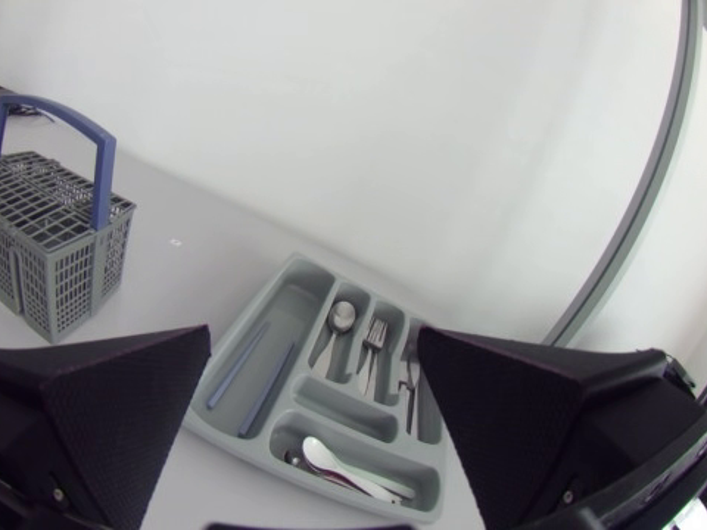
Estimate the distance that separates the point at column 413, row 458 and the point at column 373, row 373. [mm] Just the number.
Answer:
166
Range to the spoon at column 342, row 312 in mm? Just the number.
Answer:
531
What's the distance from my viewpoint to the point at column 528, row 16 in mm? Just the number.
Answer:
555
What distance is the point at column 585, row 115 from the camera at in mm? Just the number.
Answer:
646
